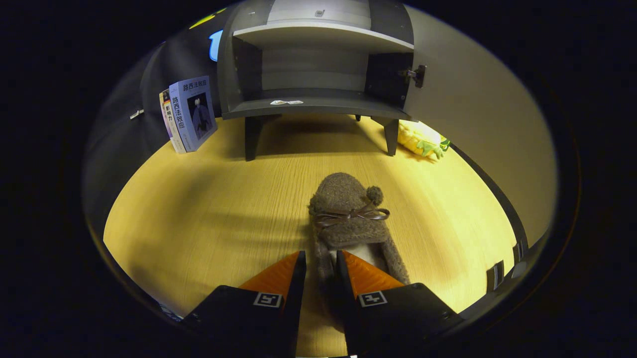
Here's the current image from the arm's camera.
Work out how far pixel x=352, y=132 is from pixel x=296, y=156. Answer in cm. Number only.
20.3
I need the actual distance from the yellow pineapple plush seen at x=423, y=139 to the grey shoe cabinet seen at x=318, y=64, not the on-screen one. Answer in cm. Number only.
40.0
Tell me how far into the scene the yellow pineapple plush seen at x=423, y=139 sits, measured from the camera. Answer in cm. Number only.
32.9
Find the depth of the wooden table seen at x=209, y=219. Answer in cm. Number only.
19.7
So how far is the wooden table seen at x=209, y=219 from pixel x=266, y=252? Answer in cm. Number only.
11.0
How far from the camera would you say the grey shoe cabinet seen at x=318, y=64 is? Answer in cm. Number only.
37.0
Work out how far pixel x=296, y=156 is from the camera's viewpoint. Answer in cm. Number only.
32.6
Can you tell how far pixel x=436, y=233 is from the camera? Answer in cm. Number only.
20.4
